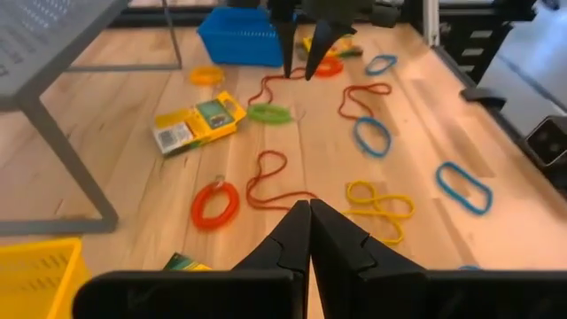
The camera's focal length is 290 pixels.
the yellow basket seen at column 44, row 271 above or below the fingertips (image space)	below
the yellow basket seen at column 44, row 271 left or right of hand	left
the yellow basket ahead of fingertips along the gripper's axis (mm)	81
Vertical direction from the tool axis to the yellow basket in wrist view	down
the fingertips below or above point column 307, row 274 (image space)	above
